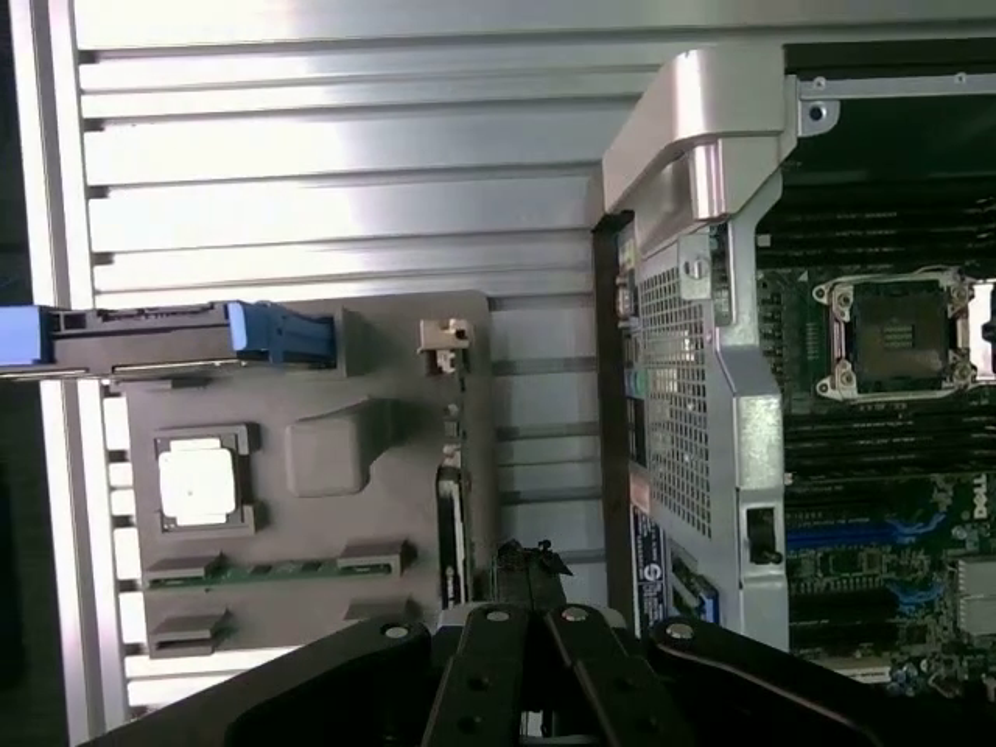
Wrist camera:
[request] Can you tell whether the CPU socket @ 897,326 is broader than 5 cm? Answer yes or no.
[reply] Yes
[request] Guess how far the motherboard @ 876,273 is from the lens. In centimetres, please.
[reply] 36.0 cm
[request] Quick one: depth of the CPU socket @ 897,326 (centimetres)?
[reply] 36.1 cm
